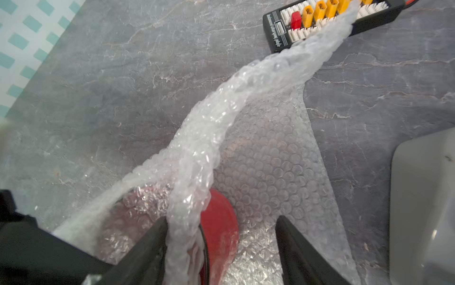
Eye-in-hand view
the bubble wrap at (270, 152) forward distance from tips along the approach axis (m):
0.097
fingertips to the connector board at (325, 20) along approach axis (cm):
18.0
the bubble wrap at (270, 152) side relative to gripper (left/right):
right
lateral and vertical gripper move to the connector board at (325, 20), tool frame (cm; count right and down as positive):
[+12.7, -12.2]
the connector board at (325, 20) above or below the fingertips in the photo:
above
